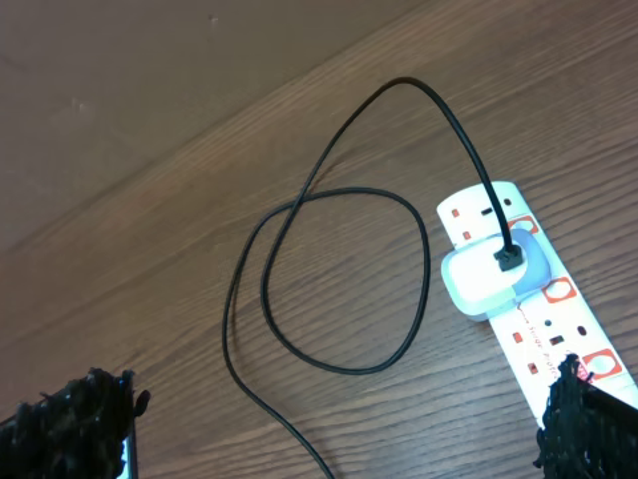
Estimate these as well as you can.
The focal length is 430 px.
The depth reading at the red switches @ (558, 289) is 29.5 centimeters.
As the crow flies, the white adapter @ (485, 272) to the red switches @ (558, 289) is 5.7 centimeters.
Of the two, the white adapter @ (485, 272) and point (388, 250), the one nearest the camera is the white adapter @ (485, 272).
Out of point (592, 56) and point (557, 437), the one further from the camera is point (592, 56).
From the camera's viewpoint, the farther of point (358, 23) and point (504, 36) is point (358, 23).
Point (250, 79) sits 52.3 centimeters from the camera.
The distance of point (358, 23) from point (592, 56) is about 24.6 centimeters.
